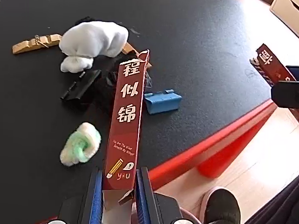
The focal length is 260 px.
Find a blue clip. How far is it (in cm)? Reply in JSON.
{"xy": [161, 100], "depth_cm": 23.7}
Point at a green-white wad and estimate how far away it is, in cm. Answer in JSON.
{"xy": [80, 149], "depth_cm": 19.7}
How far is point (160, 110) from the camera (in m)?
0.244
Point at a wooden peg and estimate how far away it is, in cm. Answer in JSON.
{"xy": [36, 46], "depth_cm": 27.1}
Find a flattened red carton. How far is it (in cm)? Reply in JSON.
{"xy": [127, 102], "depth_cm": 13.8}
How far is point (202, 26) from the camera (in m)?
0.340
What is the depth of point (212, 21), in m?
0.353
